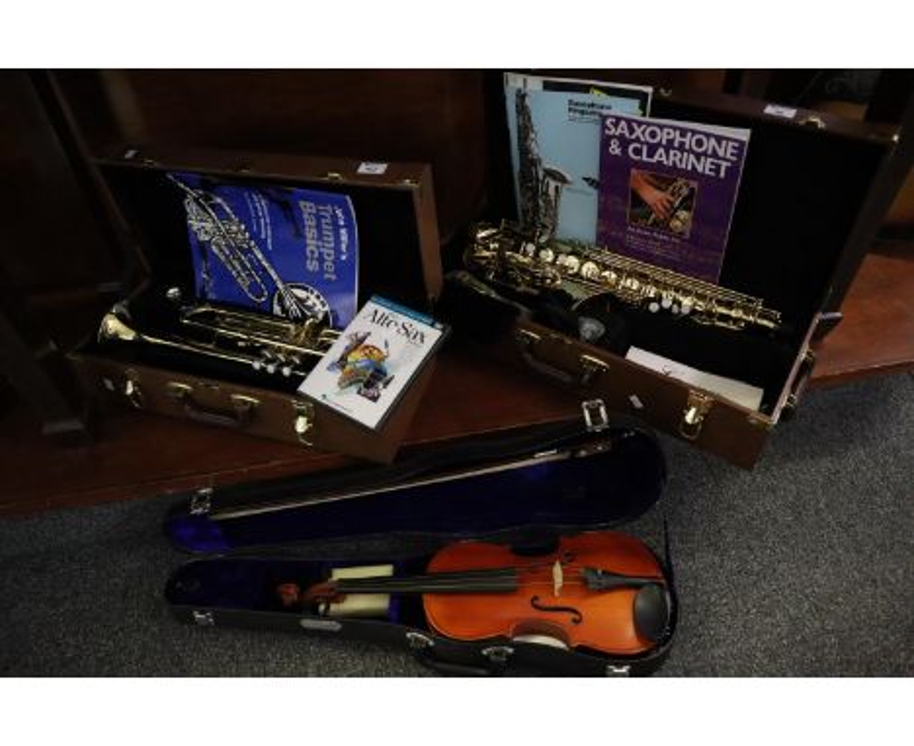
Give your best guess for how wide the 'alto sax' book at (373, 362) is. A rough figure will do.
13 cm or so.
how wide the brown hard case at (752, 266) is? A rough figure will do.
54 cm or so.
Do you think the 'alto sax' book at (373, 362) or the black violin case at (418, 526) is bigger in real life?
The black violin case is larger.
Measure the open case lid at (362, 182) for me, longest side. A rough figure will do.
Somewhere around 50 cm.
Q: distance between the brown hard case at (752, 266) and the black violin case at (418, 526)? A rough figure will do.
It comes to 67 cm.
Which is the more faraway one, the open case lid at (362, 182) or the black violin case at (418, 526)?
I think the black violin case.
Can you tell how far the 'alto sax' book at (373, 362) is from the camera? A rough figure will do.
Approximately 137 cm.
